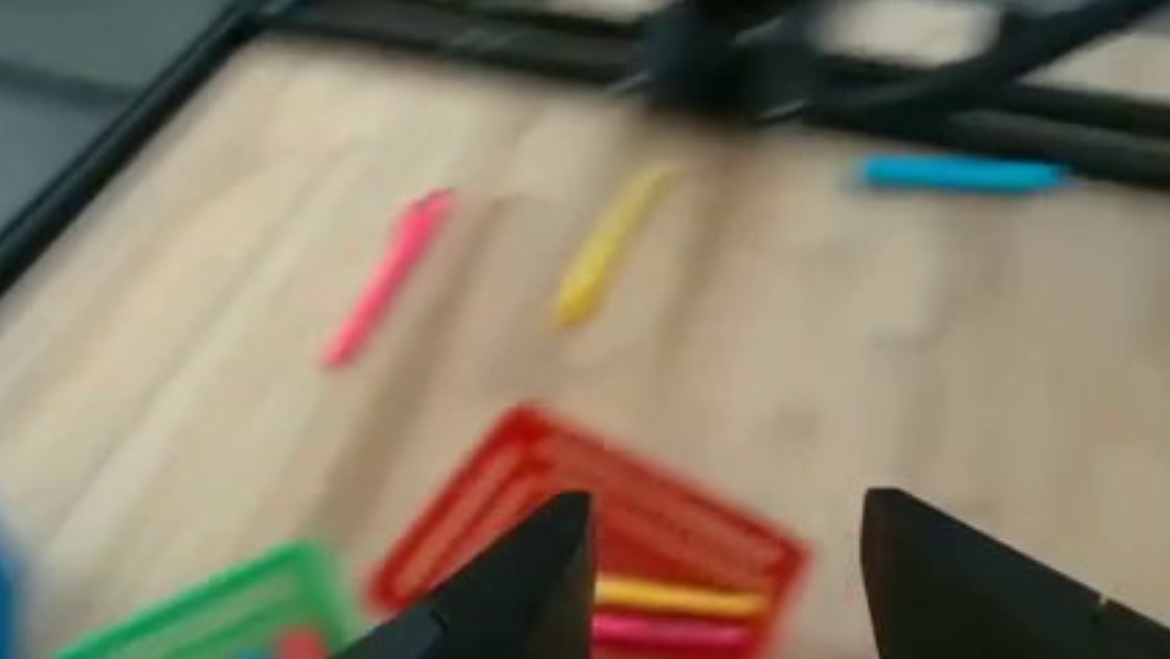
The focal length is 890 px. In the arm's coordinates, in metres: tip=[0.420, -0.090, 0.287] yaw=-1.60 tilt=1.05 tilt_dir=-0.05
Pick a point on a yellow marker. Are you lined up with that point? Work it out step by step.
Yellow marker: pixel (611, 243)
Spot straight below the gripper: below the image
Gap right in the image ≈ -0.029 m
Gap up in the image ≈ 0.354 m
Image right, in the arm's axes = (cos(yaw), sin(yaw)) = (cos(-1.60), sin(-1.60)) = (-0.029, -1.000)
Image up, in the arm's axes = (-sin(yaw), cos(yaw)) = (1.000, -0.029)
Move = gap right × image right + gap up × image up = -0.029 × (-0.029, -1.000) + 0.354 × (1.000, -0.029) = (0.355, 0.019) m
New position = tip + move = (0.420, -0.090) + (0.355, 0.019) = (0.775, -0.071) m
Distance to move = √(0.355² + 0.019²) = 0.356 m
Lined up (within 0.02 m)? 0.356 ≥ 0.02, so no
